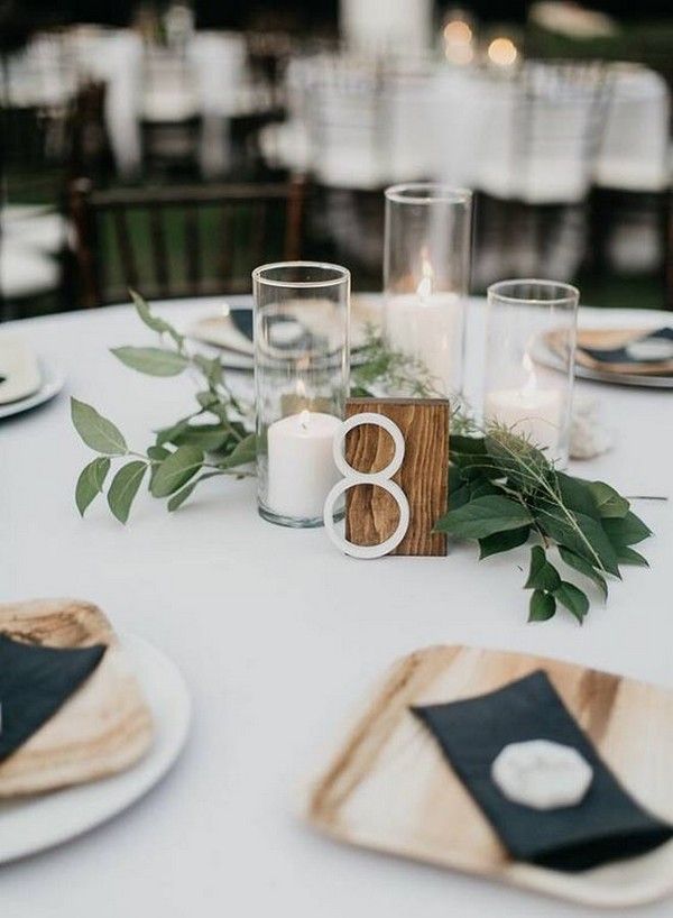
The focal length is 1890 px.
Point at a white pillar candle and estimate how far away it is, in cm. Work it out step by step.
Location: (301, 464)
Edge pixels: (294, 517), (309, 411)
Size in pixels = √((309 - 294)² + (517 - 411)²) = 107 px
Actual size ≈ 9.7 cm
Depth = focal length · actual size / size in pixels = 1890 · 9.7 / 107 = 171.3 cm
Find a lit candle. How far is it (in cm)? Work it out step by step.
Location: (426, 327)
Edge pixels: (422, 255), (443, 394)
Size in pixels = √((443 - 422)² + (394 - 255)²) = 141 px
Actual size ≈ 14.6 cm
Depth = focal length · actual size / size in pixels = 1890 · 14.6 / 141 = 195.7 cm
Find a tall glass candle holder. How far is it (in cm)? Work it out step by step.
Location: (300, 385)
Edge pixels: (295, 526), (304, 262)
Size in pixels = √((304 - 295)² + (526 - 262)²) = 264 px
Actual size ≈ 24.2 cm
Depth = focal length · actual size / size in pixels = 1890 · 24.2 / 264 = 173.2 cm
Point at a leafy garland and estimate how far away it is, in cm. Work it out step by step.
Location: (479, 473)
Edge pixels: (71, 401), (645, 535)
Size in pixels = √((645 - 71)² + (535 - 401)²) = 589 px
Actual size ≈ 52.9 cm
Depth = focal length · actual size / size in pixels = 1890 · 52.9 / 589 = 169.7 cm
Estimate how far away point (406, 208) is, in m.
2.00
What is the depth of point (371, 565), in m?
1.66
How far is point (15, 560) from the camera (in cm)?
166.3
